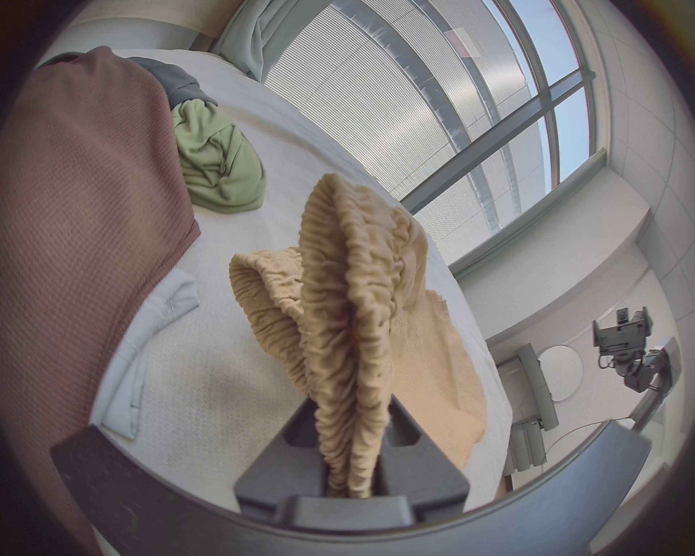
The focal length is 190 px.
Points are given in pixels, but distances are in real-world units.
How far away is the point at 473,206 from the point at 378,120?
109.0cm

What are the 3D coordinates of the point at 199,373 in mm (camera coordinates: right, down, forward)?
(-73, 47, 71)

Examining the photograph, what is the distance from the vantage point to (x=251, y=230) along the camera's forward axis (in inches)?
5.73

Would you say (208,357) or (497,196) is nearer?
(208,357)

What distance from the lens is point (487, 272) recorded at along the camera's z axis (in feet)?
5.750

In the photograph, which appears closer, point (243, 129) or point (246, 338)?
point (246, 338)

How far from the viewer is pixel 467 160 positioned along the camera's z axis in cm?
108.2

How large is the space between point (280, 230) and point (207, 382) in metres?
0.139

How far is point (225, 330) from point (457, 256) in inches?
86.18

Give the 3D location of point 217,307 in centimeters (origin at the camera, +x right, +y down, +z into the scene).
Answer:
(-7.6, 1.7, 9.6)

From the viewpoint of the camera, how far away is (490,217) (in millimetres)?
1489

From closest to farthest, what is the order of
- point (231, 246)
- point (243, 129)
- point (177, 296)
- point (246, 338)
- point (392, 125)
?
1. point (177, 296)
2. point (246, 338)
3. point (231, 246)
4. point (243, 129)
5. point (392, 125)

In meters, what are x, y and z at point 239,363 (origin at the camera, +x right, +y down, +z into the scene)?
(-0.060, 0.047, 0.089)

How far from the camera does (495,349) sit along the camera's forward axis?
6.421 ft

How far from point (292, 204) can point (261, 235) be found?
0.079 metres

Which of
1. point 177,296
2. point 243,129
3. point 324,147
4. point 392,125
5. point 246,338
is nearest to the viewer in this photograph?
point 177,296

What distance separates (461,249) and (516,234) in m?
0.657

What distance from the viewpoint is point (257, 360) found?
9.8cm

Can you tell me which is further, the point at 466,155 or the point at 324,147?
the point at 466,155

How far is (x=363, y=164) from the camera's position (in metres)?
1.119

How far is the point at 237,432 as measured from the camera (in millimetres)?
68

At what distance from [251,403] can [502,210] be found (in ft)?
7.186

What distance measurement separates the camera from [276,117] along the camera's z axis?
0.356m
